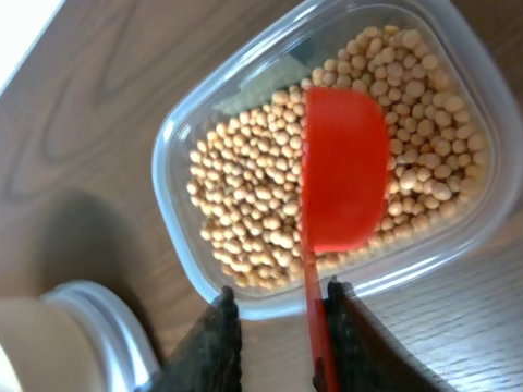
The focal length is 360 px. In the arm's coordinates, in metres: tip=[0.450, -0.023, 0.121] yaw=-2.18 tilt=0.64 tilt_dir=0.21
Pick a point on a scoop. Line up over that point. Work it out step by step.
Scoop: pixel (347, 141)
Going straight down, the gripper lands at: (346, 273)
Offset right in the picture ≈ 0.009 m
Offset up in the picture ≈ 0.053 m
Picture right, in the arm's axes = (cos(yaw), sin(yaw)) = (cos(-2.18), sin(-2.18)) = (-0.572, -0.820)
Picture up, in the arm's axes = (-sin(yaw), cos(yaw)) = (0.820, -0.572)
Move = offset right · picture right + offset up · picture up = 0.009 · (-0.572, -0.820) + 0.053 · (0.820, -0.572) = (0.038, -0.038) m
New position = tip + move = (0.450, -0.023) + (0.038, -0.038) = (0.488, -0.061) m
Distance to move = √(0.038² + (-0.038)²) = 0.054 m
Lined up to begin with (within 0.02 m)? 0.054 ≥ 0.02, so no
